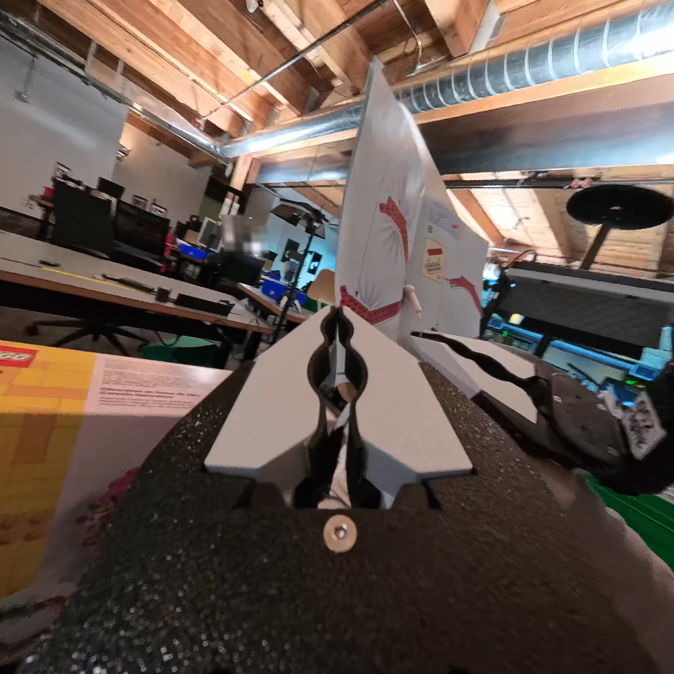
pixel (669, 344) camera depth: 435 millimeters
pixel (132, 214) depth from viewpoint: 2598 millimeters
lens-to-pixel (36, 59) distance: 4425 millimeters
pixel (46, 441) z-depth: 111 millimeters
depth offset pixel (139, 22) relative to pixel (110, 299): 2455 millimeters
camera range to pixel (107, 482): 129 millimeters
